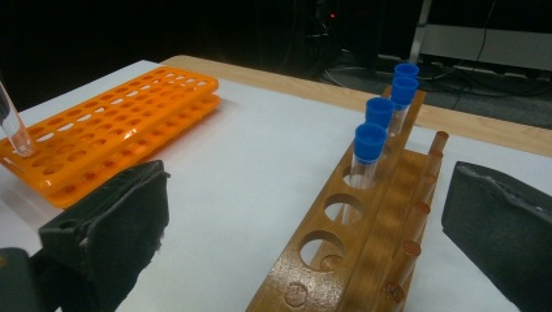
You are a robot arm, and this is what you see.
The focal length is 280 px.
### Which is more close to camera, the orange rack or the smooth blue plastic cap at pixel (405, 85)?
the smooth blue plastic cap

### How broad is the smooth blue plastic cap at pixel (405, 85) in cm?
approximately 1.5cm

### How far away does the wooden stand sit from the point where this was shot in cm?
approximately 13.1cm

